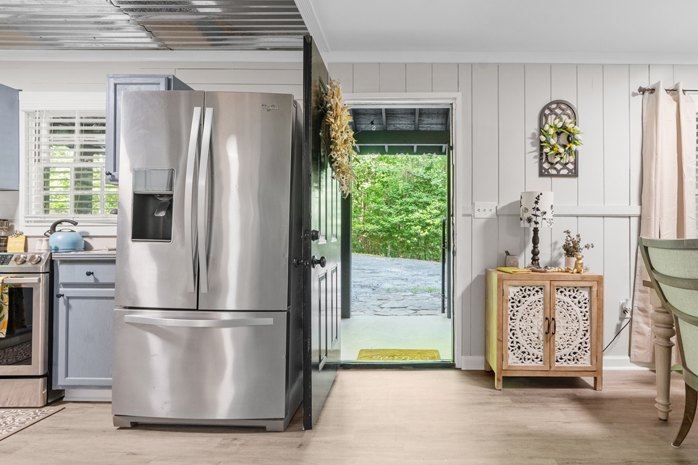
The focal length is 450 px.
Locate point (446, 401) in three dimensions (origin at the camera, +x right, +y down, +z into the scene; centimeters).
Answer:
(62, 108, 291)

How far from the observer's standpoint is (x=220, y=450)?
2244 mm

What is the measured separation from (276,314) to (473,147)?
216 cm

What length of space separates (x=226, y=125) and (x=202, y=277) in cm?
81

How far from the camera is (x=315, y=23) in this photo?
306 centimetres

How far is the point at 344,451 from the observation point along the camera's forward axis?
2.23 metres

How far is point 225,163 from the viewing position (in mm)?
2377

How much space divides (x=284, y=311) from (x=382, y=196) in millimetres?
6233

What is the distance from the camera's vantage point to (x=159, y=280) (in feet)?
7.94

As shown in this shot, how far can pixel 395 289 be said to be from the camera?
7897 millimetres

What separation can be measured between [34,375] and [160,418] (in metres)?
1.00

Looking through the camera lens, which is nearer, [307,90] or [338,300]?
[307,90]

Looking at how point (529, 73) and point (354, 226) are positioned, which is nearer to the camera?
point (529, 73)

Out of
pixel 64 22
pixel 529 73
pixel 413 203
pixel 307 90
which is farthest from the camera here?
pixel 413 203

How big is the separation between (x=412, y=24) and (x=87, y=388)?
3207mm

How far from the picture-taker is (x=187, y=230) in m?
2.34

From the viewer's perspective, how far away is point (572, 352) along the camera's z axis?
3.12 meters

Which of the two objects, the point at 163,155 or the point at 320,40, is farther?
the point at 320,40

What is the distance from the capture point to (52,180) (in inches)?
139

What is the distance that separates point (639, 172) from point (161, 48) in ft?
12.8

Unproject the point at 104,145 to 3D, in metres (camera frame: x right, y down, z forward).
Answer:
(-1.94, -0.69, 3.55)

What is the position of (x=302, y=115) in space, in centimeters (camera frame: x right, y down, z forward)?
(-29, -72, 276)

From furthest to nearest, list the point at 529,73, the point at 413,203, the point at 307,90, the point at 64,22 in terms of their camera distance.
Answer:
1. the point at 413,203
2. the point at 529,73
3. the point at 64,22
4. the point at 307,90
